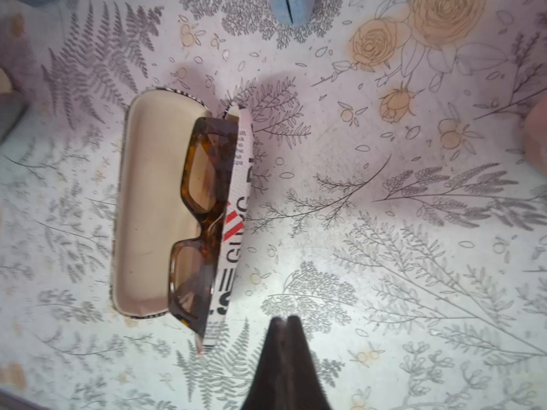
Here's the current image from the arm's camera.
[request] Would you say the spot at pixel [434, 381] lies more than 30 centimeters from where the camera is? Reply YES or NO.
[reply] NO
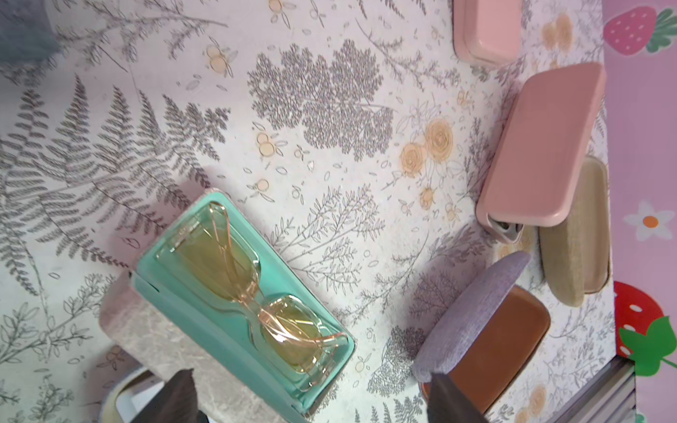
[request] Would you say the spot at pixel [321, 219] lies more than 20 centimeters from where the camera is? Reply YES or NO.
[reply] YES
